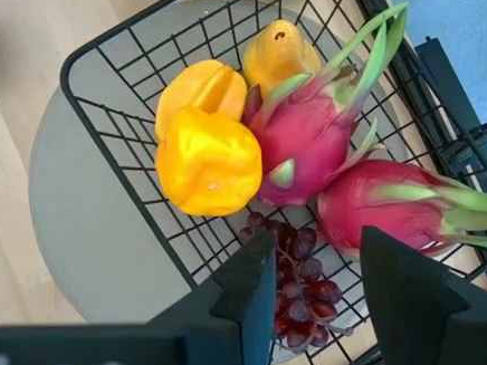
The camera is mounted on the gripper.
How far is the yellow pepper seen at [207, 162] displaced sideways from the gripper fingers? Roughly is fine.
0.06 meters left

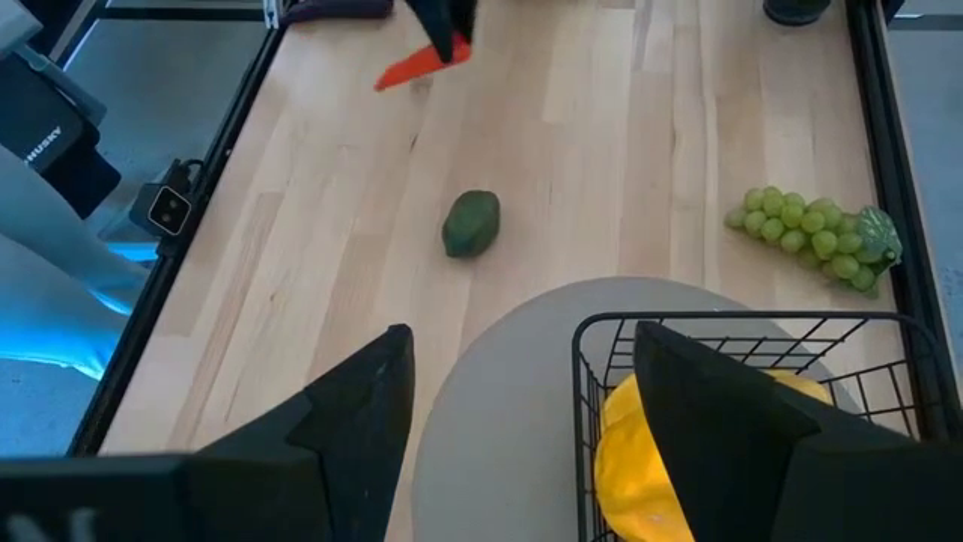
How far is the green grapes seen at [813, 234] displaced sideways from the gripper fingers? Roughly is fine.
0.29 meters right

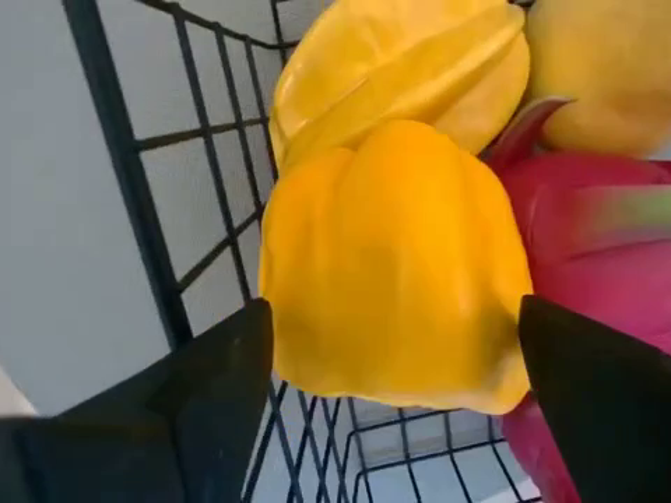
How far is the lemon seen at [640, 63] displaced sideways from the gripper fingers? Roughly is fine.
0.09 meters right

